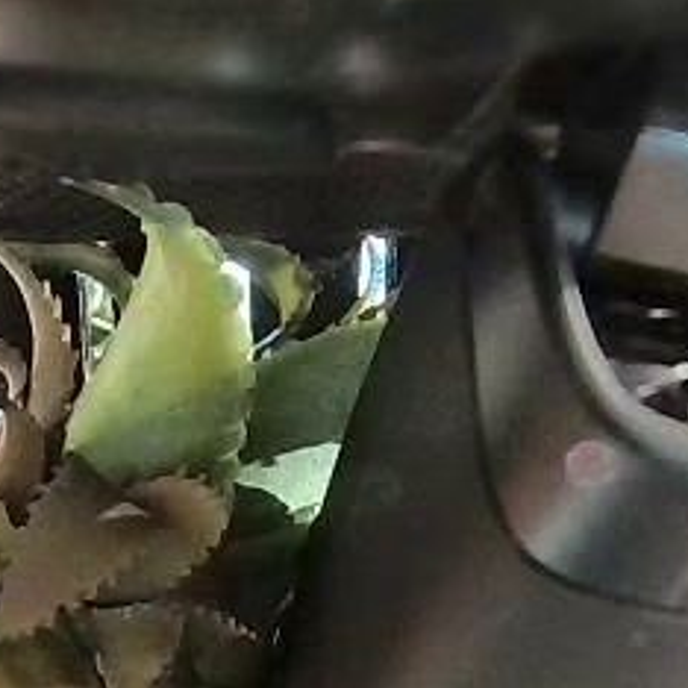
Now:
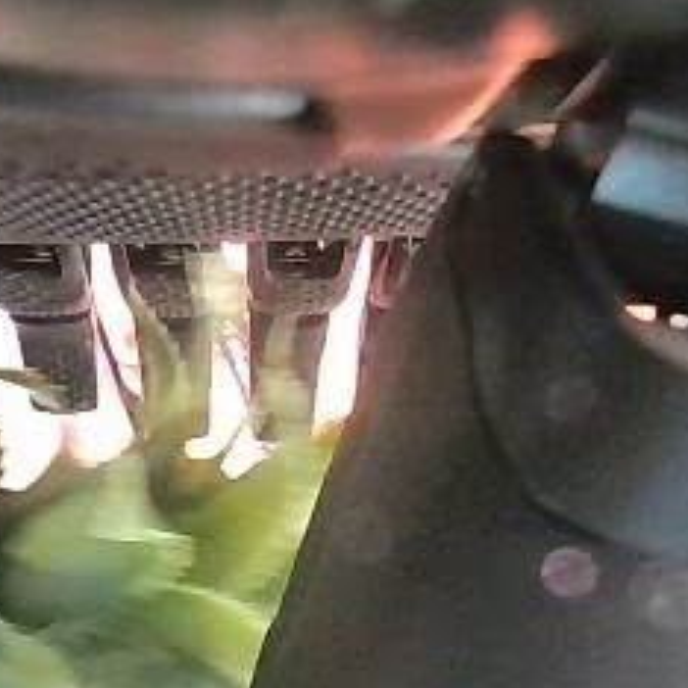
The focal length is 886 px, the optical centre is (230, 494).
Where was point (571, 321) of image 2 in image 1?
on the gripper
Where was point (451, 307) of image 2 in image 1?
on the gripper
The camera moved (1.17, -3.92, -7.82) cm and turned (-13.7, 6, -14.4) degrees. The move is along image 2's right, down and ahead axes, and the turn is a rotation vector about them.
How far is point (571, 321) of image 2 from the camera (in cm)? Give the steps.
In image 1: it moves with the camera, so can't triangulate
Estimated depth ≈ 5.1 cm
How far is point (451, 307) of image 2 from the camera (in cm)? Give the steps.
In image 1: it moves with the camera, so can't triangulate
Estimated depth ≈ 5.8 cm
